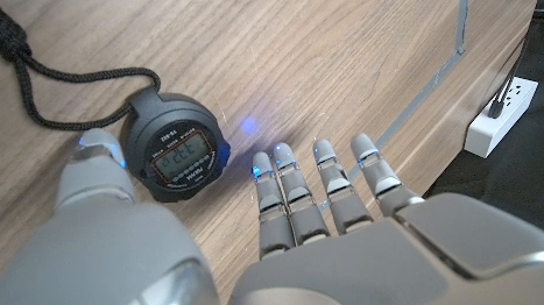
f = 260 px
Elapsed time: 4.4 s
(1) Compute the norm of the vector from the stopwatch seen at (x=175, y=153) to the point at (x=493, y=63).
Solution: 52.4 cm
(2) the depth at the stopwatch seen at (x=175, y=153)?
Solution: 16.2 cm
(3) Please report the distance between the lens and the point at (x=529, y=48).
Solution: 52.0 cm
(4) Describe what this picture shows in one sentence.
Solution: A grey robotic hand is reaching toward a black digital stopwatch with a black cord on a wood-grain surface, with a white power strip off to the side.
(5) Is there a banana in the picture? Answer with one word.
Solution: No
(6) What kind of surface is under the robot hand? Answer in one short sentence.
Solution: It is a brown surface with a wood-grain look.
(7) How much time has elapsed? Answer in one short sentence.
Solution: The elapsed time is 4.4 s.
